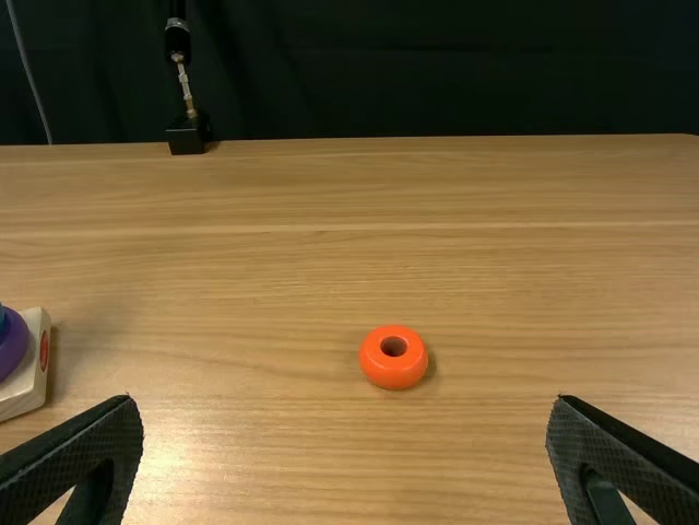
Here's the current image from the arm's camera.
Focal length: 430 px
Relative to the camera, the spot at x=372, y=454 sits at a depth of 9.2 inches.
Compared with the spot at x=592, y=46, the spot at x=95, y=138 is farther from the lens by 6.0 inches.
From where the picture was taken, the spot at x=482, y=455 is about 9.1 inches away.
The segment joining the spot at x=22, y=298 and the spot at x=482, y=455 has a length of 14.6 inches.
Given the spot at x=130, y=209 and the spot at x=54, y=282, the farther one from the lens is the spot at x=130, y=209.
The spot at x=22, y=298 sits 13.7 inches from the camera.
The real-world distance between the spot at x=592, y=46 and the spot at x=95, y=138 is approximately 32.1 inches.
